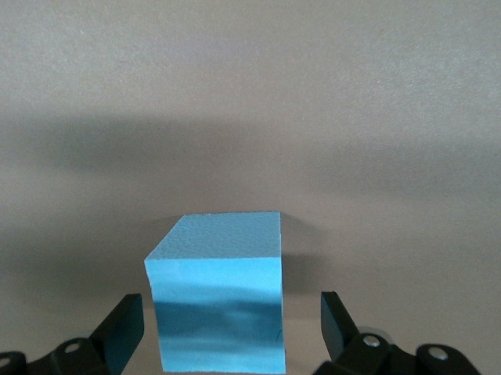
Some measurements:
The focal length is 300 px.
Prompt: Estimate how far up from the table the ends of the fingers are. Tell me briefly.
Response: The drop is 3.0 centimetres.

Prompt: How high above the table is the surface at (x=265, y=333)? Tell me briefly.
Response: It's 6.1 centimetres up.

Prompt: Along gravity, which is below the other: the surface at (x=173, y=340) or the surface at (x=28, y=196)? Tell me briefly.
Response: It's the surface at (x=28, y=196).

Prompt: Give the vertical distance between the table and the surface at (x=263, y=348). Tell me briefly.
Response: Its height is 6.1 centimetres.

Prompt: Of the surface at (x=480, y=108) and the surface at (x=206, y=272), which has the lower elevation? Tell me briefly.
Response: The surface at (x=480, y=108) is lower.

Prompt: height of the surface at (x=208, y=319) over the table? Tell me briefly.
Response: Its height is 6.1 centimetres.

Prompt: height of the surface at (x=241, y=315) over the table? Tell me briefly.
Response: Its height is 6.1 centimetres.

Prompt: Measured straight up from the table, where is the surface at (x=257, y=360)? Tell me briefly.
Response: It's 6.2 centimetres up.

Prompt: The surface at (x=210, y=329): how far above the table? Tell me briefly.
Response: It's 6.1 centimetres up.

